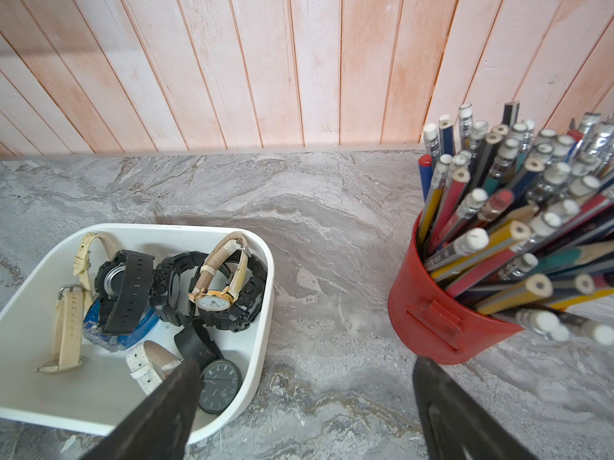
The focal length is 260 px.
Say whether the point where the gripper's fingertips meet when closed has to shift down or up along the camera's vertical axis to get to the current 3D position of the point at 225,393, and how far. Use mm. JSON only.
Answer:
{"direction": "down", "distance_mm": 85}

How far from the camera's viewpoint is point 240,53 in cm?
36.4

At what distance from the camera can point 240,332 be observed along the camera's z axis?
0.881 ft

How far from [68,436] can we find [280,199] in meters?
0.321

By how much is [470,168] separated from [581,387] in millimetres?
230

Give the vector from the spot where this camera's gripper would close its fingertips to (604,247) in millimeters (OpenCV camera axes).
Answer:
(119, -43, 7)

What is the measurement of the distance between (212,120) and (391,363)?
0.431 meters

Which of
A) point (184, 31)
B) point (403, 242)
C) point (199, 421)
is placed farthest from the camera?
point (184, 31)

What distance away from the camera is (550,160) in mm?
115

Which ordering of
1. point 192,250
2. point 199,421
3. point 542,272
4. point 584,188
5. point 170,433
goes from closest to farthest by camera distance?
point 170,433 < point 584,188 < point 542,272 < point 199,421 < point 192,250

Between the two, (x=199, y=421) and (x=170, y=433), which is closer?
(x=170, y=433)

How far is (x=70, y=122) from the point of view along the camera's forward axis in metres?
0.464

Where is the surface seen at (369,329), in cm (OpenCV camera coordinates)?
(6.4, 9.5, 26.3)

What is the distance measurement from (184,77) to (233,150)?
0.413 ft

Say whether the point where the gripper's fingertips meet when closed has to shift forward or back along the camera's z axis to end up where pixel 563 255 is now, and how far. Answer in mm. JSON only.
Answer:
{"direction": "forward", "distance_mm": 19}

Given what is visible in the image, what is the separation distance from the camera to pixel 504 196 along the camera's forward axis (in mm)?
105

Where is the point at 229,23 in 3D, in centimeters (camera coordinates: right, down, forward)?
(-10.3, -25.6, 33.9)

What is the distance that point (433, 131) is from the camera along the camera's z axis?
0.146 meters

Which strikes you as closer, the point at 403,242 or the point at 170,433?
the point at 170,433

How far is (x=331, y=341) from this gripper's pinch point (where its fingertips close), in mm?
175

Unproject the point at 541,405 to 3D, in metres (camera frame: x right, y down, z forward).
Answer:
(0.198, 0.137, 0.216)

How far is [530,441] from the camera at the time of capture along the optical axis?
20.5 cm

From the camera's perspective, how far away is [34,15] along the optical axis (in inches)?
13.67

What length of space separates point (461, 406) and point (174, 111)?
1.672 feet

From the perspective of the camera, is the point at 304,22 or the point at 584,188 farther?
the point at 304,22

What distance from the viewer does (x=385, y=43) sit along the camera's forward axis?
329mm

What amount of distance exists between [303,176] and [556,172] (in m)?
0.324
